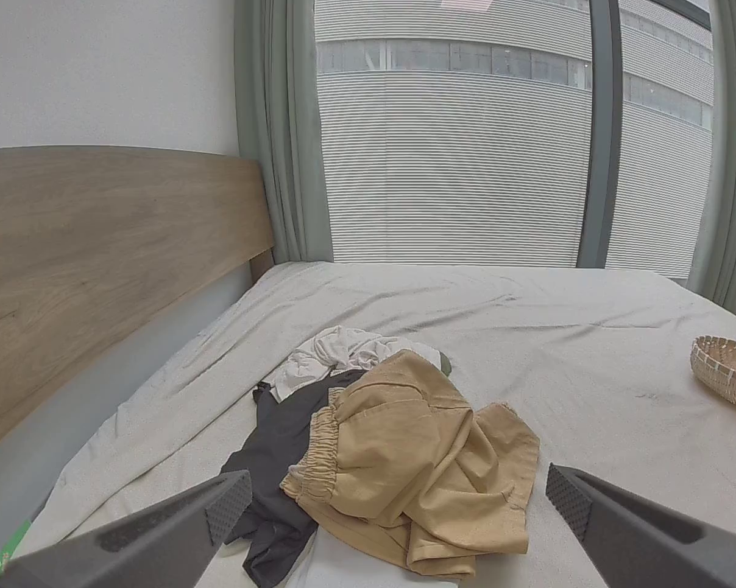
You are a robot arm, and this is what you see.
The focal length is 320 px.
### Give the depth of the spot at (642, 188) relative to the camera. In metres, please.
Around 1.236m.

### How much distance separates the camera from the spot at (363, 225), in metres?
Around 1.506m.

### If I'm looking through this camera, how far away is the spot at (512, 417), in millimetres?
Around 416mm.

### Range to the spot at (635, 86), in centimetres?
Around 108.6cm.

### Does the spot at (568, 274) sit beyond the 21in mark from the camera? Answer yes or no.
Yes.

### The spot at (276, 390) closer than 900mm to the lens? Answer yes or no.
Yes.

